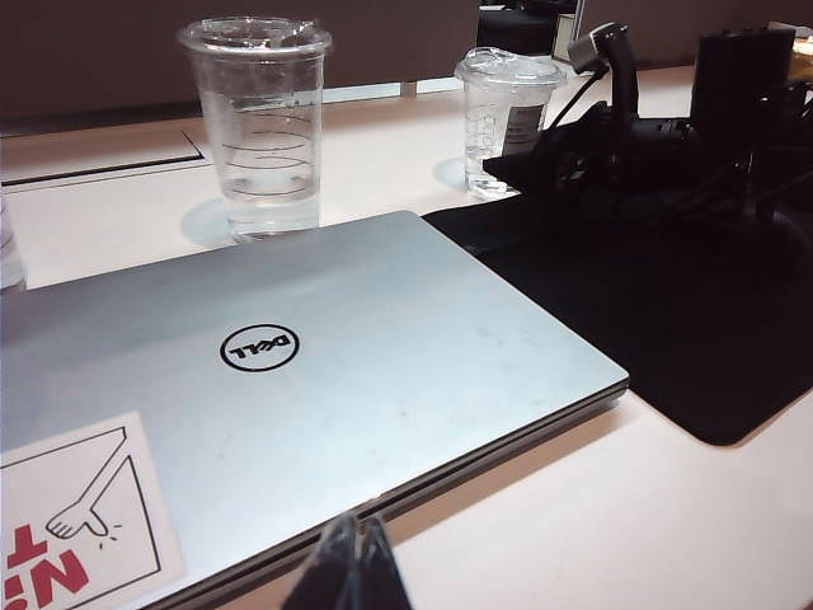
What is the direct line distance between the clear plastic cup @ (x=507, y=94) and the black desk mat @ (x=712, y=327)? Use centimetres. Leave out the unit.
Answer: 25.2
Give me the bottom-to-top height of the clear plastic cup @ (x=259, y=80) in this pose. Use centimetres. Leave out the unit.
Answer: 15.1
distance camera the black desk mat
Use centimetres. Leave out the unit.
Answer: 38.0
